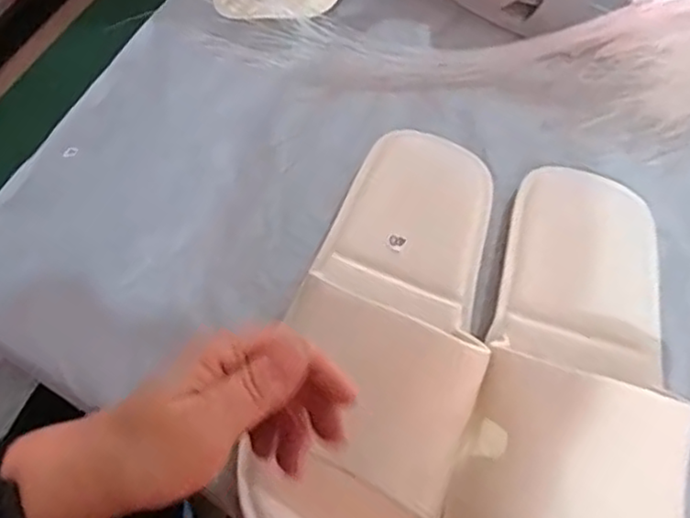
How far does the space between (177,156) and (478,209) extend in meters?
0.209

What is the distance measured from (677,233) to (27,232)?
0.441m

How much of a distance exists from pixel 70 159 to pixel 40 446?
22.5 cm

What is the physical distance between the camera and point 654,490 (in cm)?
37.5

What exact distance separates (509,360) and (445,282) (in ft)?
0.235

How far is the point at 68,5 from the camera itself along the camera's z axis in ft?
1.662

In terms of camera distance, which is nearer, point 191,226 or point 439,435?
point 439,435

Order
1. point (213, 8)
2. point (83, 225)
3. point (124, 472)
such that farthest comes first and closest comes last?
point (213, 8)
point (83, 225)
point (124, 472)

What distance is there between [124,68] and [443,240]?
26.5 cm

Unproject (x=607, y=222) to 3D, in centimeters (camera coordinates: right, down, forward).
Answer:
(16.5, -2.9, 46.7)

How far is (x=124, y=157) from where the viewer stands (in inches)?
18.08

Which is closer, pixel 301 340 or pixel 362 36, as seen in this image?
pixel 301 340

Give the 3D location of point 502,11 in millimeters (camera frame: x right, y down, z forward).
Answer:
(121, -197, 525)

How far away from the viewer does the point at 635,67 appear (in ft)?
1.665

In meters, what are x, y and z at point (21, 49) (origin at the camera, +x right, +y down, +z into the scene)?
(-0.257, -0.165, 0.484)

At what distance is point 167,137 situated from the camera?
1.537ft

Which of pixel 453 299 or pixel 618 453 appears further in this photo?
pixel 453 299

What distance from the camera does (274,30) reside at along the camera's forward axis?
1.626 feet

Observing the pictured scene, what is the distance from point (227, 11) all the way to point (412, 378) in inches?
12.12

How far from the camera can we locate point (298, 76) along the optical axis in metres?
0.493

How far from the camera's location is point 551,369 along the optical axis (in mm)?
384

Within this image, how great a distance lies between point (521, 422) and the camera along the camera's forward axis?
0.387m

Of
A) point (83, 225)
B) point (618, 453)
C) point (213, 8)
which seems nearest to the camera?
point (618, 453)
